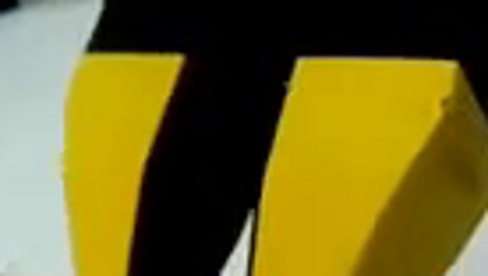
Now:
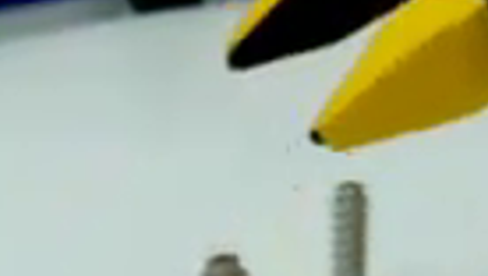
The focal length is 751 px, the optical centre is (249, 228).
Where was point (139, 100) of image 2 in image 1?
out of view
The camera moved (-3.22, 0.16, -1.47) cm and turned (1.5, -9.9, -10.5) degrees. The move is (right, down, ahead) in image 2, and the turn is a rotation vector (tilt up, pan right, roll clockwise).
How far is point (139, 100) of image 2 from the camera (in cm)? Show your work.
In image 1: out of view, so can't triangulate
Depth ≈ 70.0 cm
